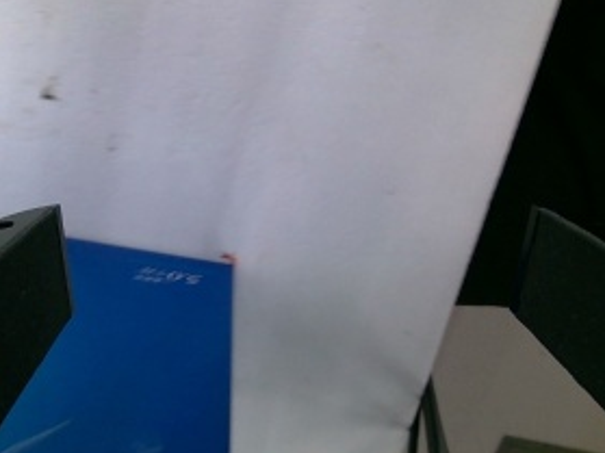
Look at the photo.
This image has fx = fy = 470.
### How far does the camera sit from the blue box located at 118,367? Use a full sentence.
Relative to the camera, the blue box located at 118,367 sits at a depth of 0.170 metres.

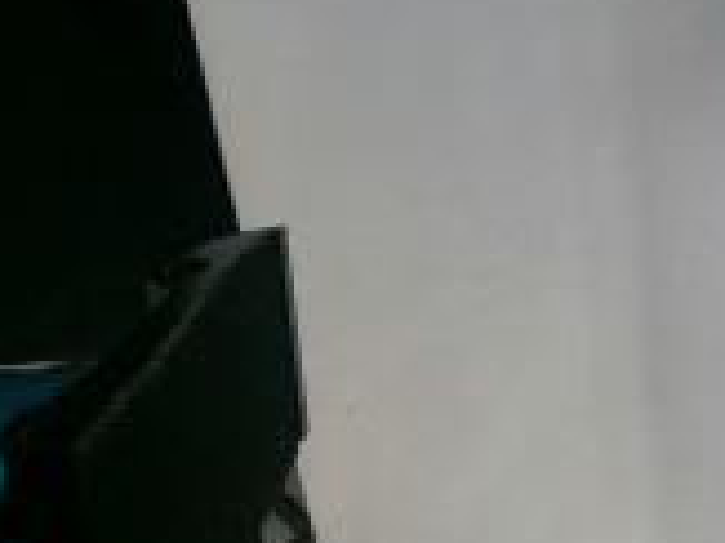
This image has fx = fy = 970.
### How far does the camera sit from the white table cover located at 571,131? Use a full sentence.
Relative to the camera, the white table cover located at 571,131 sits at a depth of 0.263 metres.

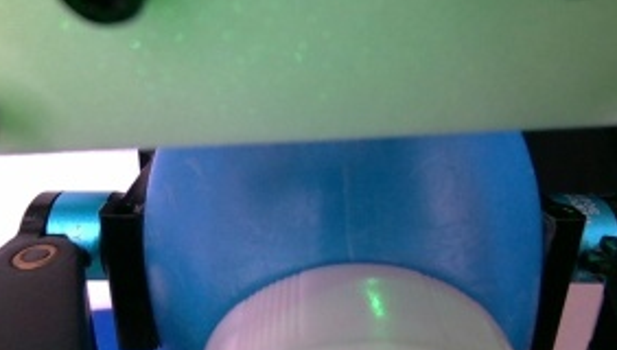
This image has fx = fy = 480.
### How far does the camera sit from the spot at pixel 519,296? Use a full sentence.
Relative to the camera, the spot at pixel 519,296 sits at a depth of 0.074 metres.

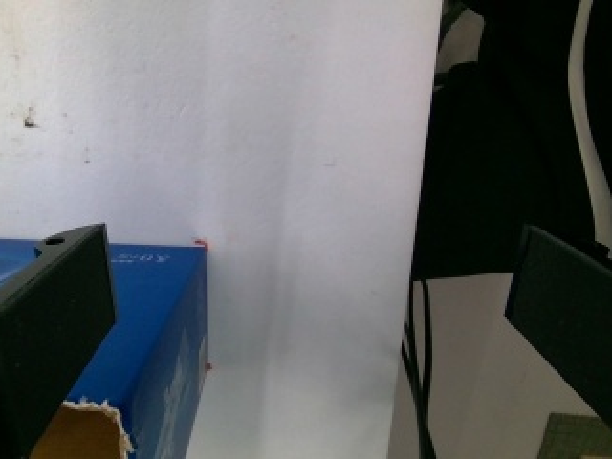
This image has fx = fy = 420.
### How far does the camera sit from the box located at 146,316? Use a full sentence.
Relative to the camera, the box located at 146,316 sits at a depth of 0.183 metres.

